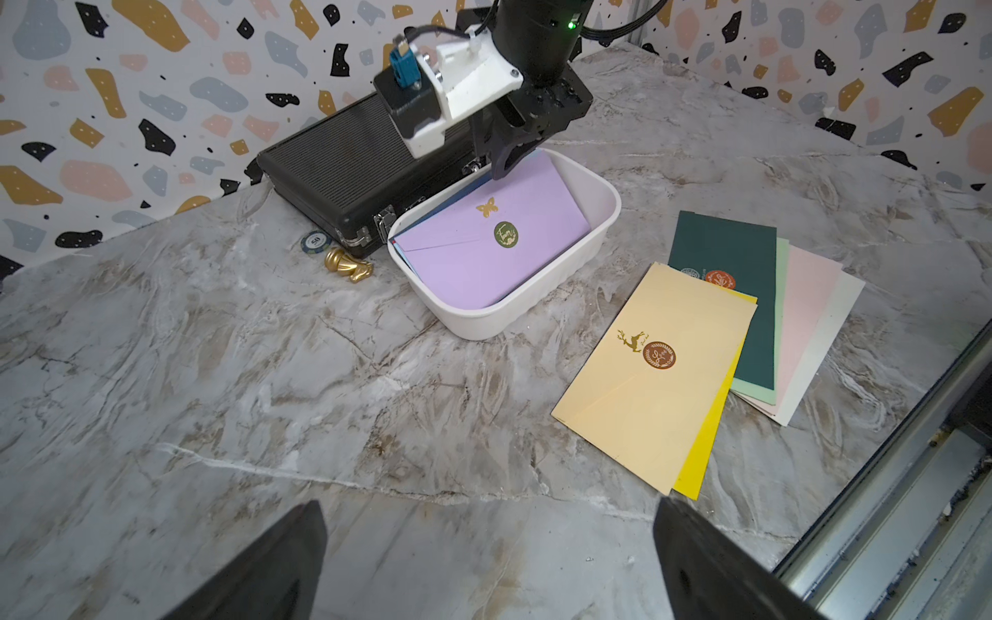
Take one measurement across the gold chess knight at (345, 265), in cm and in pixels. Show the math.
Physical size ≈ 5.4 cm
Edge pixels: (326, 255), (368, 277)
Size in pixels = sqrt((368 - 326)^2 + (277 - 255)^2) = 47 px
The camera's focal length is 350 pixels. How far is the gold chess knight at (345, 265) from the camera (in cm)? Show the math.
Depth = focal length * physical size / size in pixels = 350 * 5.4 / 47 = 40.2 cm
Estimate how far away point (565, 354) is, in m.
0.354
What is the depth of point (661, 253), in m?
0.423
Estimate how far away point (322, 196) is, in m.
0.393
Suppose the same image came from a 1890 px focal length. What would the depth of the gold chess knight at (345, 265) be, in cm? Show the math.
Depth = focal length * physical size / size in pixels = 1890 * 5.4 / 47 = 217.1 cm
